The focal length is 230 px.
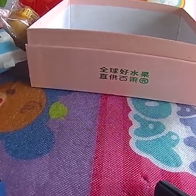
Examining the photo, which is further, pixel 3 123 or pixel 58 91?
pixel 58 91

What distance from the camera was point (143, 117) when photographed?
21.3 centimetres

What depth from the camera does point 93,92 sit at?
0.792 feet

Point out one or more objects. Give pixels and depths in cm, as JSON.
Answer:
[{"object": "colourful patchwork play mat", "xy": [64, 148], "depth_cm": 17.8}, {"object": "open pink cardboard box", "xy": [122, 69], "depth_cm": 22.2}]

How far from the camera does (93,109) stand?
220 millimetres

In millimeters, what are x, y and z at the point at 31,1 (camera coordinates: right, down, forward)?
(-141, -219, 462)

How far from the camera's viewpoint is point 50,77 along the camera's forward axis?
0.238 meters

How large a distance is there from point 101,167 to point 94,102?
0.265 ft

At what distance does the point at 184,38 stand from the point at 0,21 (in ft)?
0.970

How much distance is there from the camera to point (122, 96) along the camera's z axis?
241mm

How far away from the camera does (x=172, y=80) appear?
0.722 feet

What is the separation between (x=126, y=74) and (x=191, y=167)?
108 millimetres

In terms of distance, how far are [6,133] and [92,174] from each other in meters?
0.086

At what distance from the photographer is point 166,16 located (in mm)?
364

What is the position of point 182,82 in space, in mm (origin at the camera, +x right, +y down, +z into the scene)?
(85, -17, 220)

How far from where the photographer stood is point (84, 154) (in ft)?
0.570

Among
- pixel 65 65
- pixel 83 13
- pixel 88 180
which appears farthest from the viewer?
pixel 83 13

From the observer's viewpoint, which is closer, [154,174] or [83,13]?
[154,174]
